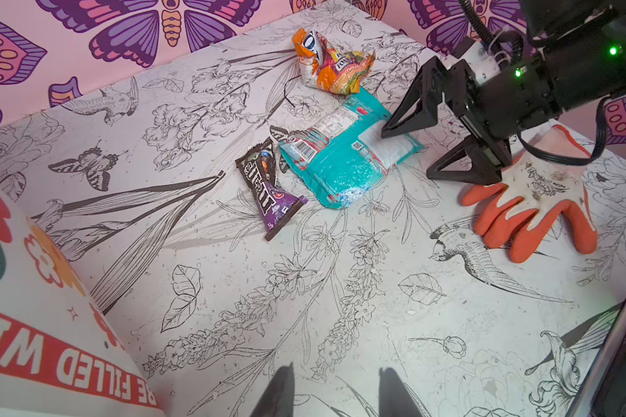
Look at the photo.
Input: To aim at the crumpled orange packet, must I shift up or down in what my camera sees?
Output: Up.
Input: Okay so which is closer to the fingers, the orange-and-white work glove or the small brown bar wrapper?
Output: The small brown bar wrapper.
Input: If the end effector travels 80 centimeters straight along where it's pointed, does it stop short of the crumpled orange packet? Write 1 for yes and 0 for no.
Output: 0
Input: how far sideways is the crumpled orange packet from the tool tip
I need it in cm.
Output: Left by 0.7 centimeters.
